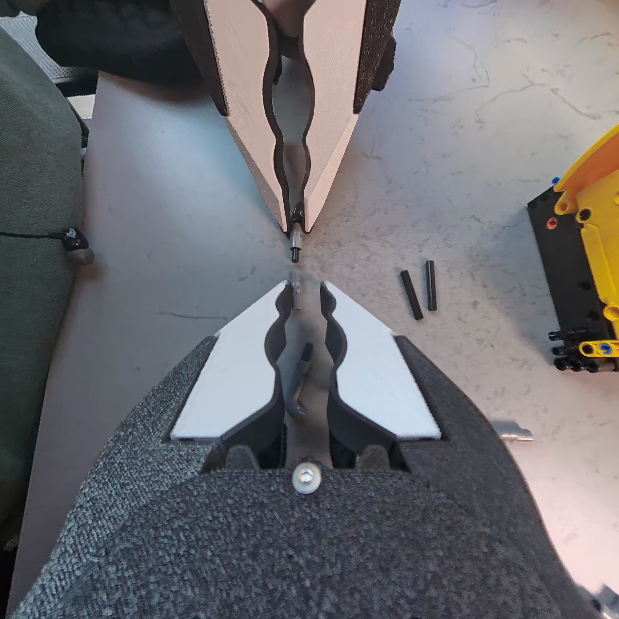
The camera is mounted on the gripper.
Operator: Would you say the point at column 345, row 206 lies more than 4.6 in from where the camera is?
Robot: Yes.
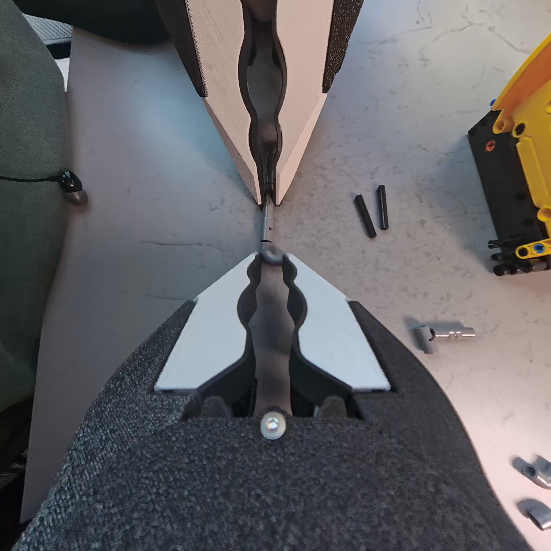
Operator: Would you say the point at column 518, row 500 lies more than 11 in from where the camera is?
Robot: No.
